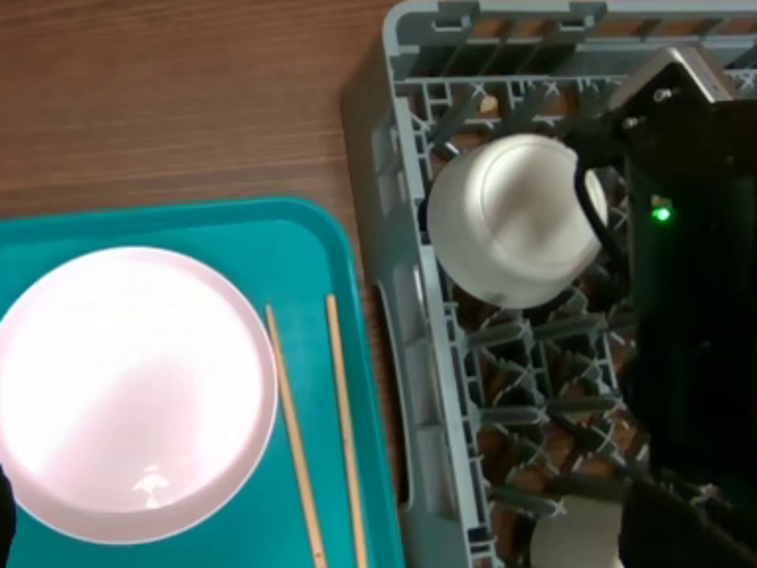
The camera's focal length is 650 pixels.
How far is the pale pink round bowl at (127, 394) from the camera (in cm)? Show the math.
Actual span ≈ 18.9 cm
Opposite edges: (50, 272), (206, 517)
Span in pixels = √((206 - 50)² + (517 - 272)²) = 290 px
Distance from the camera = focal length × actual span / span in pixels = 650 × 18.9 / 290 = 42.4 cm
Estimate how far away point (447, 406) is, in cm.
35.9
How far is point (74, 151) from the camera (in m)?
0.46
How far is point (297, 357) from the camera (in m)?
0.45
